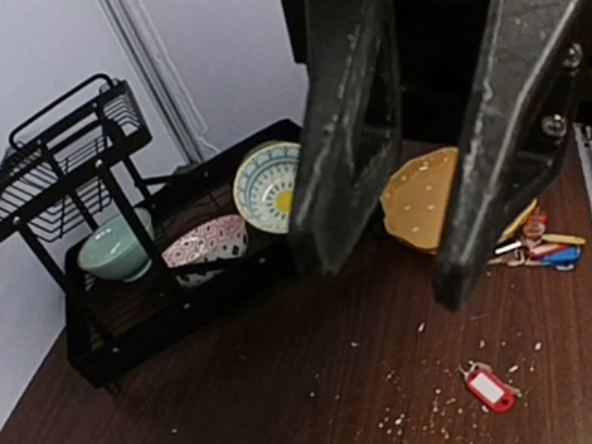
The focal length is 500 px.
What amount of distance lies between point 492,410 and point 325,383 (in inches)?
6.33

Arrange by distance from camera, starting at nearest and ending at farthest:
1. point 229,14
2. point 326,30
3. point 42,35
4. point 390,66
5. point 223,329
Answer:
point 326,30 → point 390,66 → point 223,329 → point 42,35 → point 229,14

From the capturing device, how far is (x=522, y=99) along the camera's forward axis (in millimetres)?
79

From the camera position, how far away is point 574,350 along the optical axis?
390mm

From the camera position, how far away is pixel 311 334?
1.696 ft

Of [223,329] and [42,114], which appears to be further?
[42,114]

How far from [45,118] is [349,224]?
2.343 ft

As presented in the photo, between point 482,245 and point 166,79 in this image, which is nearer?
point 482,245

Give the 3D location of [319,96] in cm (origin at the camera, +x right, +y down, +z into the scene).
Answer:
(0.4, -2.4, 9.3)

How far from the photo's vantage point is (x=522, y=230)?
0.519 m

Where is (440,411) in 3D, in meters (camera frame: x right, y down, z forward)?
(0.123, 0.161, 0.396)

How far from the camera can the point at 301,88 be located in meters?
0.841

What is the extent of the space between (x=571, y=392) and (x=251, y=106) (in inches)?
28.17

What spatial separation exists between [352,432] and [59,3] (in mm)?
763

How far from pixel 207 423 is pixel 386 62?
1.447 feet

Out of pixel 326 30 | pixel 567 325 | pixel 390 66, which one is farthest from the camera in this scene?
pixel 567 325

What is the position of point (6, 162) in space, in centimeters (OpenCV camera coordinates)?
(-38.4, -8.5, 59.4)

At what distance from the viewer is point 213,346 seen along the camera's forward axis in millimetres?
553

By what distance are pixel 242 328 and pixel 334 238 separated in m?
0.486

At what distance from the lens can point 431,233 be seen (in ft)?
1.827

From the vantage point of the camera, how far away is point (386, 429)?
1.317ft

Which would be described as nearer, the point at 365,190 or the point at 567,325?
the point at 365,190

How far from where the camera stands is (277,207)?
0.645 metres
